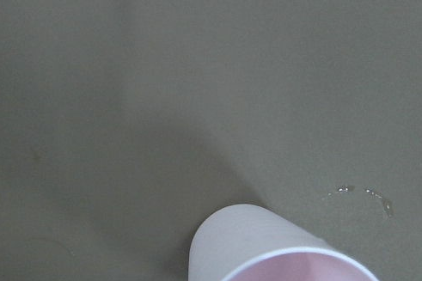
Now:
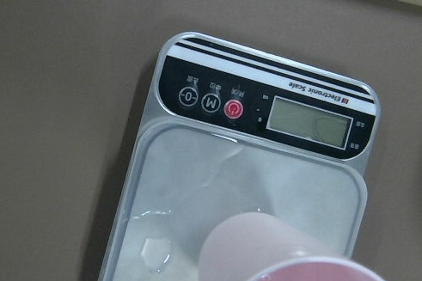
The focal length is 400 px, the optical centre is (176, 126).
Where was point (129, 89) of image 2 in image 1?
out of view
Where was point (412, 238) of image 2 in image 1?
out of view
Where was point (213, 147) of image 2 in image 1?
out of view
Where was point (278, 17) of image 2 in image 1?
out of view
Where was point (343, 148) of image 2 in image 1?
out of view
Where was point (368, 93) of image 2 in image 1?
out of view
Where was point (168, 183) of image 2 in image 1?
out of view
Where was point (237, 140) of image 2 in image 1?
out of view
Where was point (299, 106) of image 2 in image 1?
out of view
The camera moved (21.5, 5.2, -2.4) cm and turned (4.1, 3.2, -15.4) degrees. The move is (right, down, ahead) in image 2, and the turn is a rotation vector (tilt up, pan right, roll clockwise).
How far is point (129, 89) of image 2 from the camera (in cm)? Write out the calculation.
Same point in image 1: out of view, so can't triangulate
Depth by eye: about 25.9 cm
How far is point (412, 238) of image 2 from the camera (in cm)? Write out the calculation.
Same point in image 1: out of view, so can't triangulate
Depth by eye: about 28.8 cm
